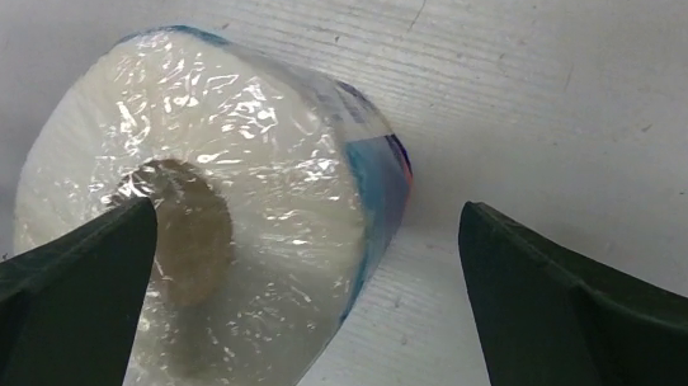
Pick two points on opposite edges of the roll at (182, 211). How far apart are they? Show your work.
Actual span ≈ 10.1 cm
Opposite edges: (44, 129), (348, 310)
Span in pixels = sqrt((348 - 44)^2 + (310 - 129)^2) = 354 px
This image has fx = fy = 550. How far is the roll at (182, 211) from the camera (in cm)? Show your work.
Distance = focal length * actual span / span in pixels = 550 * 10.1 / 354 = 15.7 cm
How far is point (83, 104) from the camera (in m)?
0.156
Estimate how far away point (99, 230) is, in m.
0.116
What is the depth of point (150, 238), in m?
0.143
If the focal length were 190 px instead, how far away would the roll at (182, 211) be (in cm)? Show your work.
Distance = focal length * actual span / span in pixels = 190 * 10.1 / 354 = 5.4 cm
